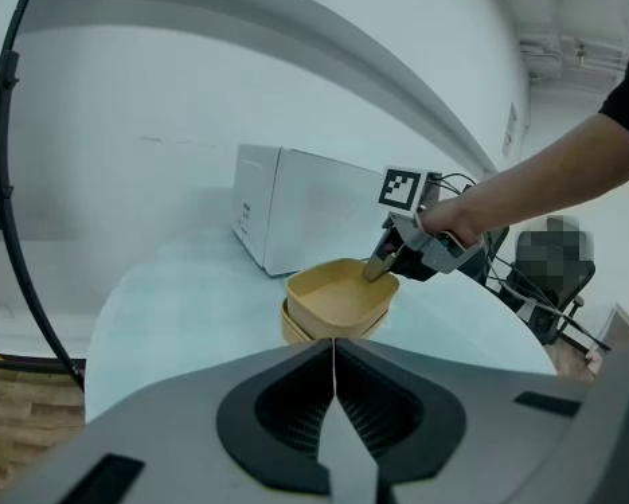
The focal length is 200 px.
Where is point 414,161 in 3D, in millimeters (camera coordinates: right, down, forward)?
(595, -537, 1060)

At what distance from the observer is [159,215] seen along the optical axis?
57.5 cm

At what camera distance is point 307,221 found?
1.288 feet

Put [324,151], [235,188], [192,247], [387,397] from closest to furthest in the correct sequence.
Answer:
[387,397], [192,247], [235,188], [324,151]

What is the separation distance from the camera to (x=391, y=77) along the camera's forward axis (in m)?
0.699

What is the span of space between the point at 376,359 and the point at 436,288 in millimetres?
550

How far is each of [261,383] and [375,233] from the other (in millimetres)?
529

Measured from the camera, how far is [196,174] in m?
0.582

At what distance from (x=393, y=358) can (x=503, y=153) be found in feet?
8.463

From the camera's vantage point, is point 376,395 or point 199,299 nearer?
point 376,395

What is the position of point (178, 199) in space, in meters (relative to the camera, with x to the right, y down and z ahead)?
(-0.446, -0.165, 0.586)

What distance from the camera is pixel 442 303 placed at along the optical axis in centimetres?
45.9

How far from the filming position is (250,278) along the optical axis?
0.407 meters

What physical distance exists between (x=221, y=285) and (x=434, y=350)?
406mm

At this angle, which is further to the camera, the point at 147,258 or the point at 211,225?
the point at 211,225

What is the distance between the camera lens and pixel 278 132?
0.647 m

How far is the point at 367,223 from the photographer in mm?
509

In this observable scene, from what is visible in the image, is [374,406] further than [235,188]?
No

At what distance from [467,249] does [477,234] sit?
33 mm

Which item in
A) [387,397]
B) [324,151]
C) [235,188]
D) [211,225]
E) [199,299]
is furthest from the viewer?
[324,151]

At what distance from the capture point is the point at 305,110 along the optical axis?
2.134ft

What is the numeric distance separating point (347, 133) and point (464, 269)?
121.8 centimetres

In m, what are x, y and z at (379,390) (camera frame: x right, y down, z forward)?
(0.026, 0.057, 0.072)
